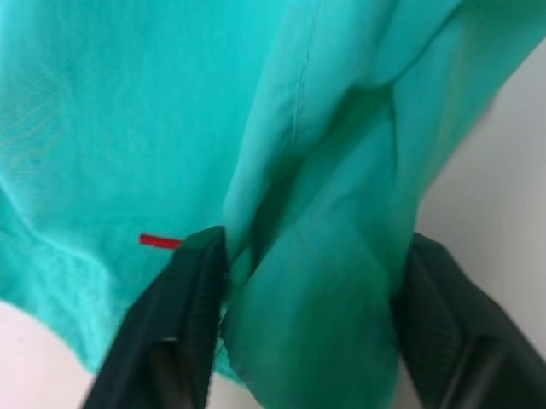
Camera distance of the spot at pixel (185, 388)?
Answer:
7 cm.
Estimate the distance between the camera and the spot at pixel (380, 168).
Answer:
8 cm.
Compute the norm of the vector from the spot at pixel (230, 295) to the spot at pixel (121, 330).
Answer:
3 cm.
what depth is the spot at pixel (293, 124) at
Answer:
8 cm.
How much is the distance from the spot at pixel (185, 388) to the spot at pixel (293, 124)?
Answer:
6 cm.
